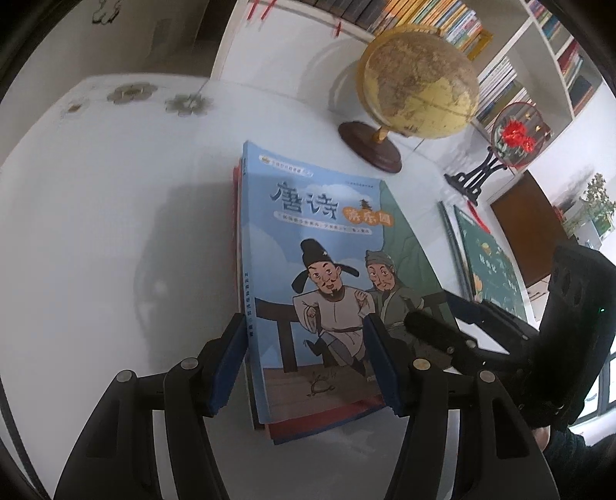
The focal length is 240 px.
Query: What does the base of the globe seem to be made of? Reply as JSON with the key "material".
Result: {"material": "wood"}
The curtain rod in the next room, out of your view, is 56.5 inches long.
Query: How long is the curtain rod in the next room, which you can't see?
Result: 56.5 inches
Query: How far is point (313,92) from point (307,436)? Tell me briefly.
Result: ~50.6 centimeters
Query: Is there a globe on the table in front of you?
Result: Yes, there is.
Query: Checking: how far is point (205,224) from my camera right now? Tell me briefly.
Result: 18.6 centimeters or so.
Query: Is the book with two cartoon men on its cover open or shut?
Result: Shut
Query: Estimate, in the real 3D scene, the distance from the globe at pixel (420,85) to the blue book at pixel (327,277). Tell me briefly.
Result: I get 27.3 centimeters.
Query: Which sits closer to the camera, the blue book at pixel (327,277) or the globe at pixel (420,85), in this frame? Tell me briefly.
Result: The blue book.
